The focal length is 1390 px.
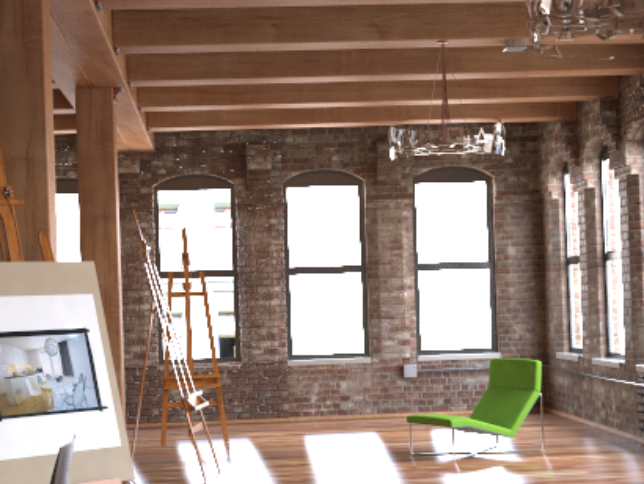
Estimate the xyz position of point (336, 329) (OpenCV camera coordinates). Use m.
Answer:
(0.17, 1.00, 15.96)

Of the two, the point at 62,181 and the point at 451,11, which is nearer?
the point at 451,11

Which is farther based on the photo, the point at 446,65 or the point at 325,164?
the point at 325,164

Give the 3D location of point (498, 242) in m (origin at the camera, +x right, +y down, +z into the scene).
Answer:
(2.03, 0.01, 16.04)

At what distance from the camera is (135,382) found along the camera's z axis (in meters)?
15.6

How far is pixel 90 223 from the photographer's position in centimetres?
1084

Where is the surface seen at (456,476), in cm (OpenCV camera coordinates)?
(101, 177, 1041)

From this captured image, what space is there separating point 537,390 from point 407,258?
4.35m

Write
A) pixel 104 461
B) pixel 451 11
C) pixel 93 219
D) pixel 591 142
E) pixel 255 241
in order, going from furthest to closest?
pixel 255 241 > pixel 591 142 > pixel 93 219 > pixel 451 11 > pixel 104 461

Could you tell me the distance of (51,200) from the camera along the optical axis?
21.5 feet

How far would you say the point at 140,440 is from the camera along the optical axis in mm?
13996

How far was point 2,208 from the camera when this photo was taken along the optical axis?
5.78m

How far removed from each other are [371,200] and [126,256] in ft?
9.35

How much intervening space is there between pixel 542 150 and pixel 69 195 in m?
5.37

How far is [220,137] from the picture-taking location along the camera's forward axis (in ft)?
51.7

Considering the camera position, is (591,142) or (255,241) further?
(255,241)

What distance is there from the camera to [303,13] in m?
9.55

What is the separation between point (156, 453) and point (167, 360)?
3.96 feet

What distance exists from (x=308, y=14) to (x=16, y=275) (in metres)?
4.38

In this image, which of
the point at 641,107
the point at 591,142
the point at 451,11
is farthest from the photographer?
the point at 591,142

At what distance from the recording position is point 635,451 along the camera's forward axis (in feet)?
38.2

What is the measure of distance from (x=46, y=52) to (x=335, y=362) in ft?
31.5

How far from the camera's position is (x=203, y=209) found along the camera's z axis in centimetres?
1593
